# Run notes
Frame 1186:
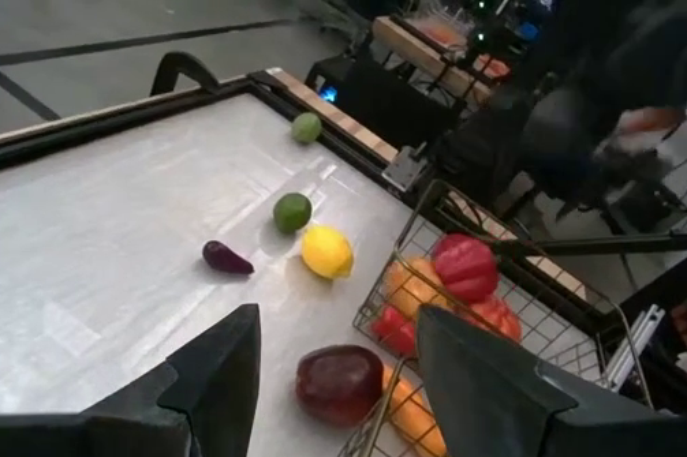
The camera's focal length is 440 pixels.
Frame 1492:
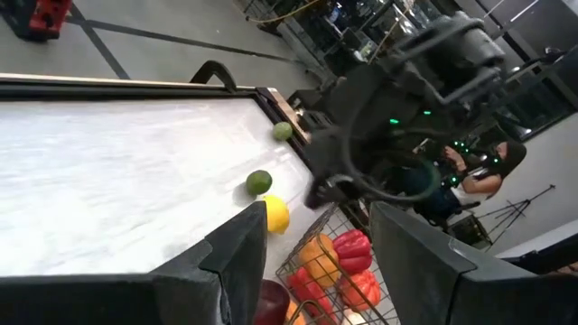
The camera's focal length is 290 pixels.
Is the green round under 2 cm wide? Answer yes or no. no
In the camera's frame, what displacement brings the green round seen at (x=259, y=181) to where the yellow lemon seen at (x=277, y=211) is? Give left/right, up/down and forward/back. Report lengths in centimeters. right: 3 cm / down: 5 cm / back: 3 cm
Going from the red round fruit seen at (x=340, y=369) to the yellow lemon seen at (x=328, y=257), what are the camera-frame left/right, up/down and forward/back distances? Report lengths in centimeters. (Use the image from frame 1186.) left: 0 cm / up: 9 cm / forward: 13 cm
